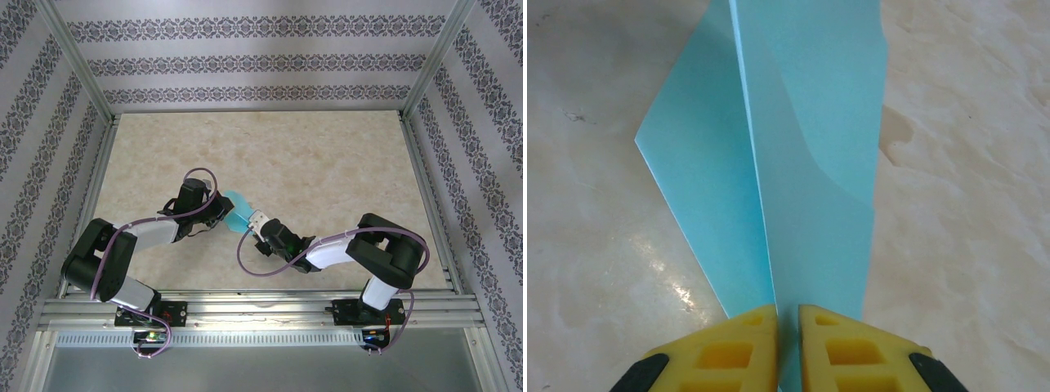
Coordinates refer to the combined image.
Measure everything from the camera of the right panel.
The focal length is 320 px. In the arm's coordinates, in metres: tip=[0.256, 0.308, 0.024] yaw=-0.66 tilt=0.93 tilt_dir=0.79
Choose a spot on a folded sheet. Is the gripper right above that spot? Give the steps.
Folded sheet: at (806, 163)
Going straight down, the gripper lands at: (783, 325)
Gap right in the image ≈ 0.010 m
Gap up in the image ≈ 0.064 m
Image right, in the arm's axes = (cos(yaw), sin(yaw)) = (cos(-0.66), sin(-0.66)) = (0.790, -0.613)
Image up, in the arm's axes = (-sin(yaw), cos(yaw)) = (0.613, 0.790)
Move = gap right × image right + gap up × image up = 0.010 × (0.790, -0.613) + 0.064 × (0.613, 0.790) = (0.047, 0.044) m
Goal = tip + move = (0.256, 0.308) + (0.047, 0.044) = (0.303, 0.352) m
Length of the move = √(0.047² + 0.044²) = 0.064 m
Lined up (within 0.02 m)? 0.064 ≥ 0.02, so no
